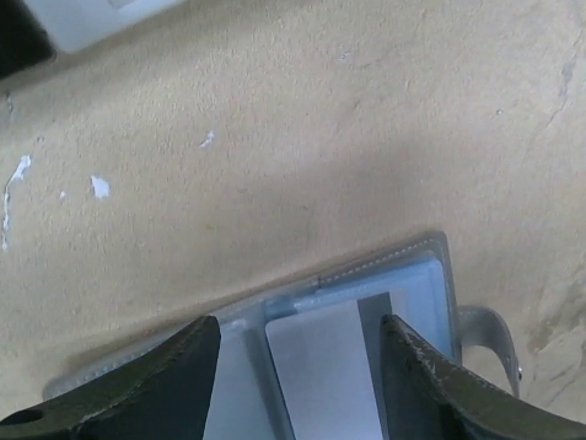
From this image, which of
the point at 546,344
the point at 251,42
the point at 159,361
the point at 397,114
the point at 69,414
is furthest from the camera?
the point at 546,344

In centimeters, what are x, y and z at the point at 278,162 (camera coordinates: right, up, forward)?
(-0.5, 2.0, 17.0)

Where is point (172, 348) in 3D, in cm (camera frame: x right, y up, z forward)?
(-2.8, -3.0, 11.1)

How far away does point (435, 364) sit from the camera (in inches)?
3.83

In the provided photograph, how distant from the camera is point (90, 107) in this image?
0.488ft

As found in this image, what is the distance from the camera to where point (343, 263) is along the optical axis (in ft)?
0.620

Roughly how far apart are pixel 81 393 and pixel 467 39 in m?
0.170

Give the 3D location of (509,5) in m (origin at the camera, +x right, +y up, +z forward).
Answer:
(0.082, 0.082, 0.180)

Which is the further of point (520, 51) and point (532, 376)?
point (532, 376)

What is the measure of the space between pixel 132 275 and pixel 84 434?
106mm

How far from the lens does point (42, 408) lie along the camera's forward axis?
7.9 centimetres

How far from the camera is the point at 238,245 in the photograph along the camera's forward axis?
17.4cm

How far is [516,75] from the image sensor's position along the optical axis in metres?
0.189

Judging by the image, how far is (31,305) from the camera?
159 mm

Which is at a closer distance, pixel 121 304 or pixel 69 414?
pixel 69 414

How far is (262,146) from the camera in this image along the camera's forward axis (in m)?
0.167

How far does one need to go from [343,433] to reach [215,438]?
0.053 meters

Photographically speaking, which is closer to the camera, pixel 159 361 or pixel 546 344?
pixel 159 361

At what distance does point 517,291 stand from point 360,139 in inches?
4.49

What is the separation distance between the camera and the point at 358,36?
6.54 inches

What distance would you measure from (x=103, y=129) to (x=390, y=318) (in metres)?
0.104

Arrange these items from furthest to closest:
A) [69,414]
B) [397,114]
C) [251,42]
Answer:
1. [397,114]
2. [251,42]
3. [69,414]

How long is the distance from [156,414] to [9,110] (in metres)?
0.103
